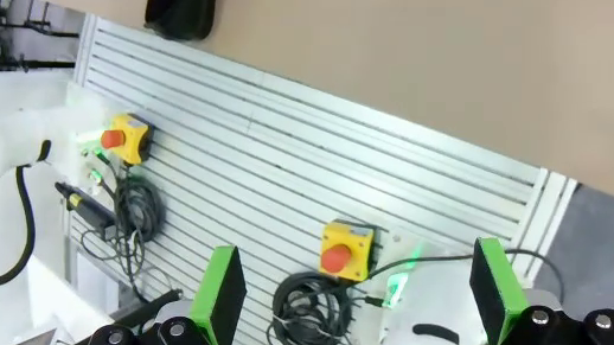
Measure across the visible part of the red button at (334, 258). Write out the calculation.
Real span ≈ 4.6 cm
Endpoints: (324, 269), (346, 247)
Apparent span = sqrt((346 - 324)^2 + (269 - 247)^2) = 31 px
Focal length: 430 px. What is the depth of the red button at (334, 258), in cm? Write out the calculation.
Distance = focal length * real span / apparent span = 430 * 4.6 / 31 = 63.8 cm
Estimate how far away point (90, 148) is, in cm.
78.9
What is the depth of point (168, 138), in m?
0.81
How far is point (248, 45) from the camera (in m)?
0.57
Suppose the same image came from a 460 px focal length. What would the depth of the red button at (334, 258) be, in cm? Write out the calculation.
Distance = focal length * real span / apparent span = 460 * 4.6 / 31 = 68.3 cm
